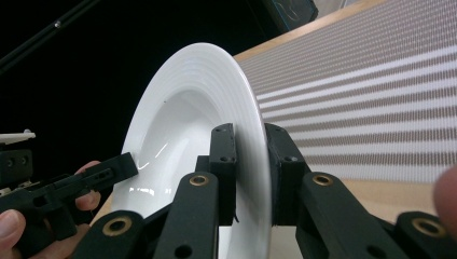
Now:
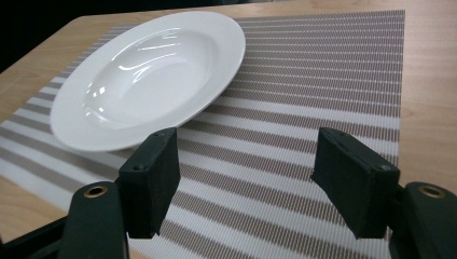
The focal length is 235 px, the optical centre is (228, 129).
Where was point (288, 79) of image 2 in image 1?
[427, 34]
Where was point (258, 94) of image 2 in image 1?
[400, 54]
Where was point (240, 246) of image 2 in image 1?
[452, 149]
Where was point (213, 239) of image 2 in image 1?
[419, 152]
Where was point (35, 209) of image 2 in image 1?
hidden
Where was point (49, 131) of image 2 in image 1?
hidden
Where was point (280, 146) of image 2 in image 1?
[450, 77]
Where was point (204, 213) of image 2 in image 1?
[397, 140]
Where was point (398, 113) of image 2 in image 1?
out of view
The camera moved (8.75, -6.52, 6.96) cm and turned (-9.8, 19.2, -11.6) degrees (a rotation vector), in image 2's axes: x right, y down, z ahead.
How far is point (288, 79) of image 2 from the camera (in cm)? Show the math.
In image 1: (427, 34)
Lens distortion: small
Corrected for the turn = (427, 34) rotated by (9.8, -19.2, 11.6) degrees = (342, 39)
Shift in x = 342 - 288 = 54 px
Pixels from centre = 342 - 228 = 114 px
Depth = (focal length * move right - pixels from centre * move ahead) / shift = (235 * 8.75 - 114 * 6.96) / 54 = (2056.25 - 793.44) / 54 = 1262.81 / 54 = 23.4 cm
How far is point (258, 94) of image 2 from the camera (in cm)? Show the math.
In image 1: (400, 54)
Lens distortion: small
Corrected for the turn = (400, 54) rotated by (9.8, -19.2, 11.6) degrees = (319, 50)
Shift in x = 319 - 258 = 61 px
Pixels from centre = 319 - 228 = 91 px
Depth = (focal length * move right - pixels from centre * move ahead) / shift = (235 * 8.75 - 91 * 6.96) / 61 = (2056.25 - 633.36) / 61 = 1422.89 / 61 = 23.3 cm
